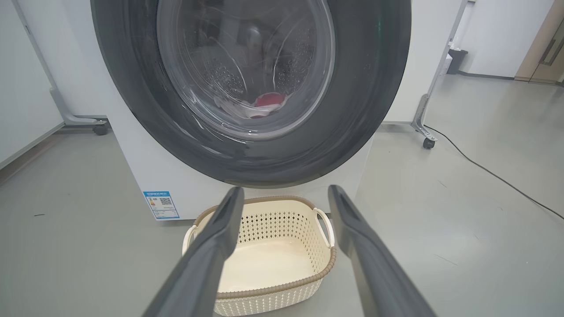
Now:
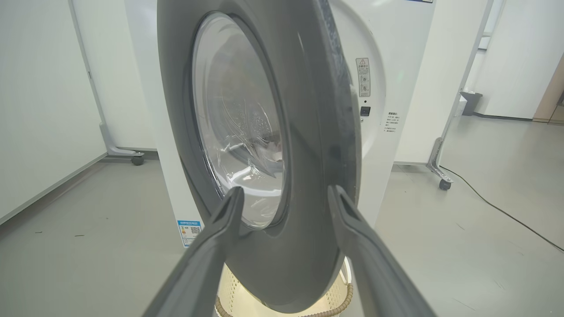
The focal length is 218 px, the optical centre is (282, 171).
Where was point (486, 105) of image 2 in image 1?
[471, 63]
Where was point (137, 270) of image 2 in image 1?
[106, 248]
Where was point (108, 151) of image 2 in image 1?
[65, 121]
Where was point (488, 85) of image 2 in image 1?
[473, 42]
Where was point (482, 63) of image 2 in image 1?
[469, 18]
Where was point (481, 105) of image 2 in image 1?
[466, 63]
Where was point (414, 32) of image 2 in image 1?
out of view
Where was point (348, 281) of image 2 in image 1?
[331, 244]
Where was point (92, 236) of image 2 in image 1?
[54, 215]
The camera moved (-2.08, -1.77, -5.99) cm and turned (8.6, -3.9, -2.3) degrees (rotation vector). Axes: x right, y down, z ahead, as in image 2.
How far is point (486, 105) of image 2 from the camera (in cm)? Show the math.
Same point in image 1: (471, 63)
Lens distortion: too large to triangulate
Depth by eye ≈ 284.3 cm
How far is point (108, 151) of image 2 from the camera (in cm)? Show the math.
Same point in image 1: (65, 121)
Lens distortion: too large to triangulate
Depth by eye ≈ 114.7 cm
